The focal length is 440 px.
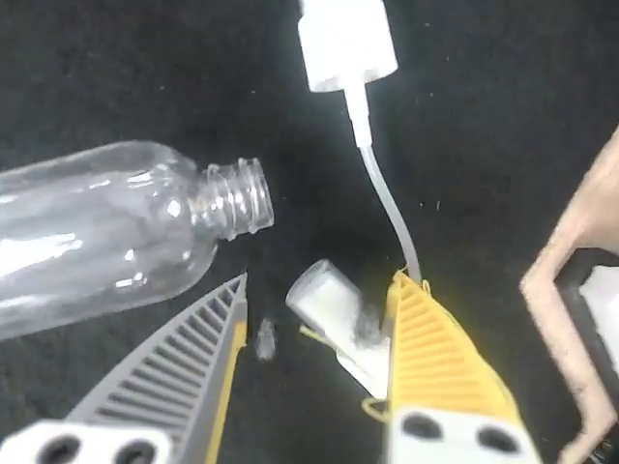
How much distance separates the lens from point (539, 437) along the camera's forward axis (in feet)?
0.52

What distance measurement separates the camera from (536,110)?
143mm

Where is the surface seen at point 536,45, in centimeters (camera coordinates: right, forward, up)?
(7.6, 14.0, 5.8)

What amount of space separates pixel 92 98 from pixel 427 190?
0.374 feet

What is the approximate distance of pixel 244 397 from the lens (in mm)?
158

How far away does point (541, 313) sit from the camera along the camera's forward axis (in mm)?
152

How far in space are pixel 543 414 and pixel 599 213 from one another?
7.3 centimetres

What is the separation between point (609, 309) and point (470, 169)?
62 millimetres

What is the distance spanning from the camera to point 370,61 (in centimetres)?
11.6

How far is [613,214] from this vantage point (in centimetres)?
14.7

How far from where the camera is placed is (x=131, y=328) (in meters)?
0.16

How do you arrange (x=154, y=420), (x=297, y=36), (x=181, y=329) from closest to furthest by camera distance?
(x=154, y=420)
(x=181, y=329)
(x=297, y=36)

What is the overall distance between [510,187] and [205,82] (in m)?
0.11

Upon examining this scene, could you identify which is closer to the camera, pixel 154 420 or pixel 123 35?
pixel 154 420

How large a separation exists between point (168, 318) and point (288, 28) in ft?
0.35

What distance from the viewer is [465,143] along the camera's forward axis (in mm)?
144

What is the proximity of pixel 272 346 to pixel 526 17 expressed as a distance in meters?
0.14

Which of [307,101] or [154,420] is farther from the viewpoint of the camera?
[307,101]

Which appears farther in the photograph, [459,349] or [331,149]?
[331,149]

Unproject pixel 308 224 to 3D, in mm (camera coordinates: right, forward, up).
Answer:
(3, 149, 1)

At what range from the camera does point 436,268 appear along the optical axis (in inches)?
5.91

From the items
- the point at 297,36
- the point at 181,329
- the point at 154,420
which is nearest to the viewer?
the point at 154,420

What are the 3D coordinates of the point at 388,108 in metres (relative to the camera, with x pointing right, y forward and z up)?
(0.029, 0.143, 0.038)
